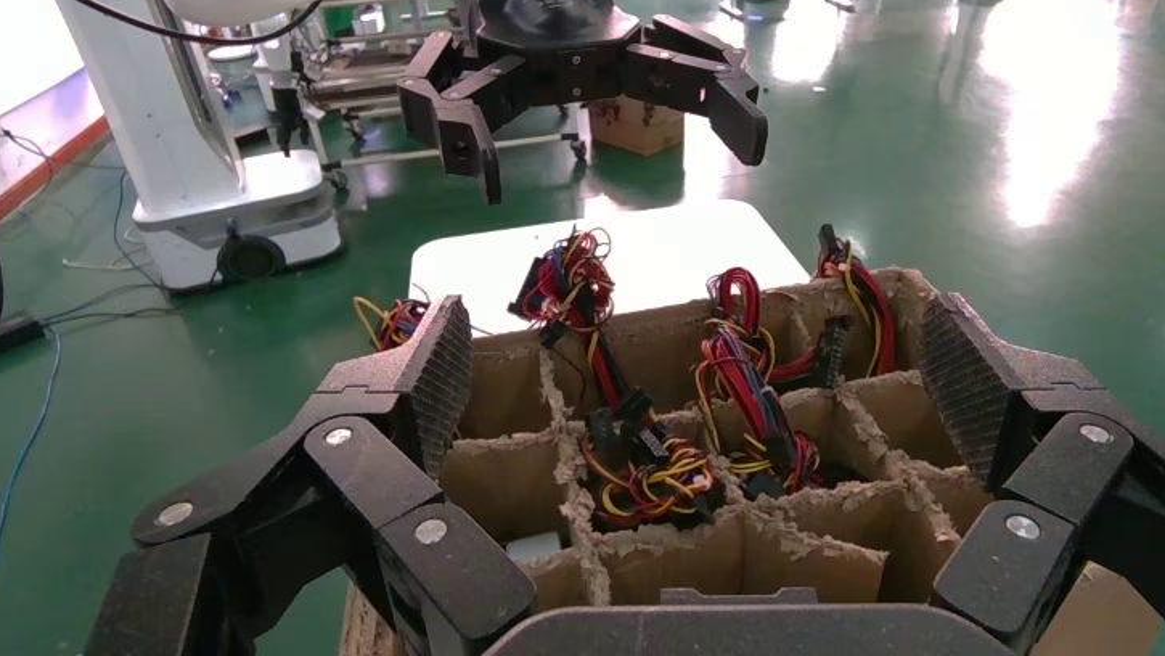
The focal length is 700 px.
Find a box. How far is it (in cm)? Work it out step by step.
Position in the image: (638, 126)
Endpoints: (589, 115), (681, 138)
Apparent size = sqrt((681 - 589)**2 + (138 - 115)**2) = 95 px
Physical size ~ 47.7 cm
Depth = focal length * physical size / apparent size = 700 * 47.7 / 95 = 351.5 cm
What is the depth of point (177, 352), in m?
2.237
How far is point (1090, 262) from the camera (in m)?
2.504
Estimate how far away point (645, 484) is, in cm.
37.2
